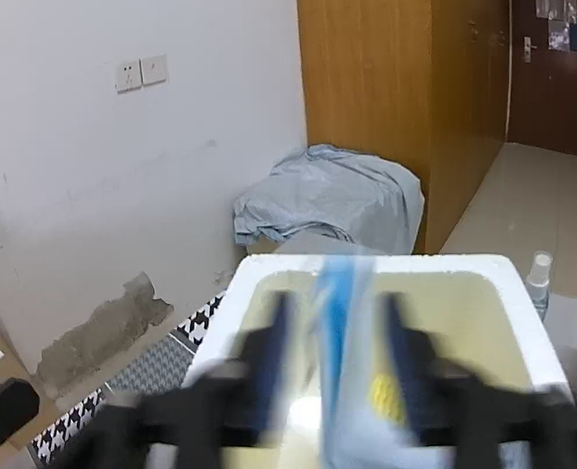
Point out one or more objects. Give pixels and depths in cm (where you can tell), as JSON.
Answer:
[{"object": "foam box", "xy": [527, 314], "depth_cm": 15.8}, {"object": "soft blue plastic pack", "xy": [342, 337]}, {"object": "small spray bottle", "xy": [539, 279], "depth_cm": 24.9}]

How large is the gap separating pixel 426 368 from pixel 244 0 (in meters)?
1.374

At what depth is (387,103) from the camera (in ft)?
4.195

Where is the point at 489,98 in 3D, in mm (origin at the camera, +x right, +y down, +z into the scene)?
(1383, -943, 2079)

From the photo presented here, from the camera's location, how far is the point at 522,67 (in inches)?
104.19

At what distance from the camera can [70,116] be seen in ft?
2.655

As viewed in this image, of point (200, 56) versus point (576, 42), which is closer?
point (200, 56)

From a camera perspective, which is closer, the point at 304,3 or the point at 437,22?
the point at 437,22

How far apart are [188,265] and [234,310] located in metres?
1.136

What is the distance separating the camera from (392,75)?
47.56 inches

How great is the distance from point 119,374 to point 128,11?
3.156ft

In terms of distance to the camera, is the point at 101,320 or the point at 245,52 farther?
the point at 245,52

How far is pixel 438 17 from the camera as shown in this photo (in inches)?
41.53

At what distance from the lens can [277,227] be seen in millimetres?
1211

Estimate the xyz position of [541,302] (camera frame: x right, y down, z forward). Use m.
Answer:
(0.221, 0.065, 0.255)

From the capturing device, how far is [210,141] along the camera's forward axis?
3.964ft

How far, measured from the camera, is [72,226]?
90.2 cm

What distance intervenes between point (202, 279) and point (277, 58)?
0.924 m
